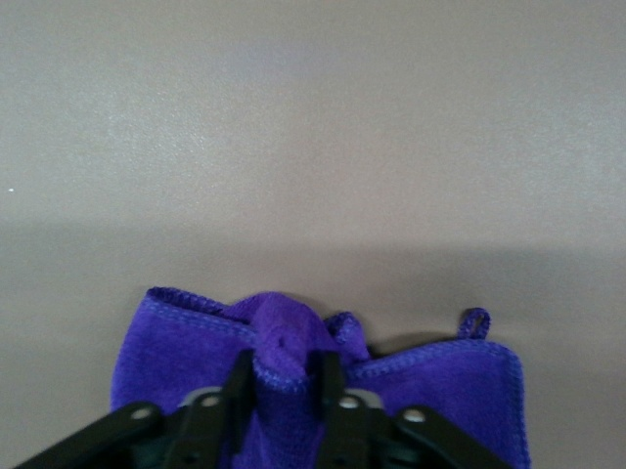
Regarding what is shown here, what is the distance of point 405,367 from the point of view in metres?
0.150

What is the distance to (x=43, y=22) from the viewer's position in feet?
0.525

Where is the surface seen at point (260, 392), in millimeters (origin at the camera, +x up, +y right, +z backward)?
(-54, -19, -130)

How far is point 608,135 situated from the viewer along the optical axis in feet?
0.514

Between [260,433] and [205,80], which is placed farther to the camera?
[205,80]

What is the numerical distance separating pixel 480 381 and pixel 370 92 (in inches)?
4.94

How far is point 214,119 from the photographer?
0.161 meters

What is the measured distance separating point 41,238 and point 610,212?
0.249 meters

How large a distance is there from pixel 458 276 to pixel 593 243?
0.193 feet

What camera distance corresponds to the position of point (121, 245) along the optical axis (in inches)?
6.60

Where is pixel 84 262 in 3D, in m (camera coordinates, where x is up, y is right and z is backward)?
(-0.012, -0.104, -0.169)

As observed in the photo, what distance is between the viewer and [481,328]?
16.4cm

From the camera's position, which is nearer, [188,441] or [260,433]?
[188,441]

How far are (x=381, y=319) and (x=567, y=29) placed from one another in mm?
143

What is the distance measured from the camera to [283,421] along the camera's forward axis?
0.128m

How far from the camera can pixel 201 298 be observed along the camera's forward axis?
168 millimetres

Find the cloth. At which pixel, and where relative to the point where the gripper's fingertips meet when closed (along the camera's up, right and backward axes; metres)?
(285, 342), offset (0.021, 0.000, 0.026)

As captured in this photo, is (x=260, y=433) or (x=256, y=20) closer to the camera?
(x=260, y=433)
